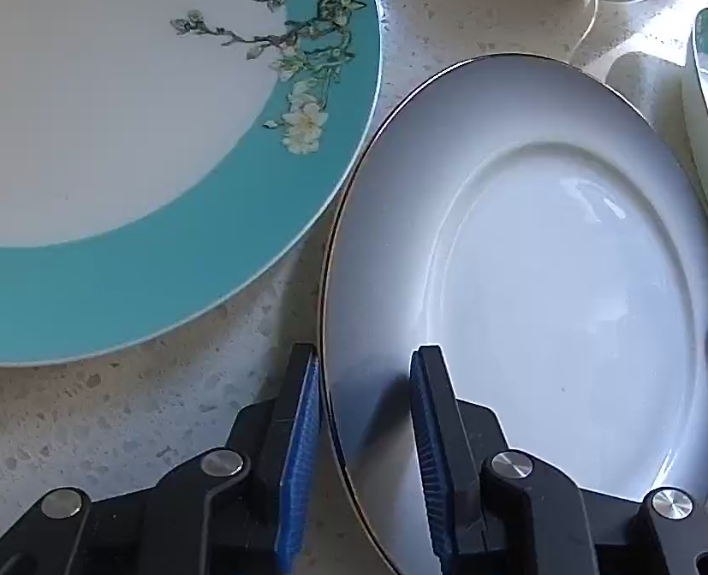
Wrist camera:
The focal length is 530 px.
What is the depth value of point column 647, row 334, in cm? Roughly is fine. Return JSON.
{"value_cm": 18}
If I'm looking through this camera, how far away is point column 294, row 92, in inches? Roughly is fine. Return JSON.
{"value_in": 5}
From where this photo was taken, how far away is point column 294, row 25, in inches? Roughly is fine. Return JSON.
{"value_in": 6}
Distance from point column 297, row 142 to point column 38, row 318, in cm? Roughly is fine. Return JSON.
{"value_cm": 8}
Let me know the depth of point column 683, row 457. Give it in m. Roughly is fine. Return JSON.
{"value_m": 0.17}
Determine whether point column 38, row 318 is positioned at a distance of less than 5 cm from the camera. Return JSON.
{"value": false}
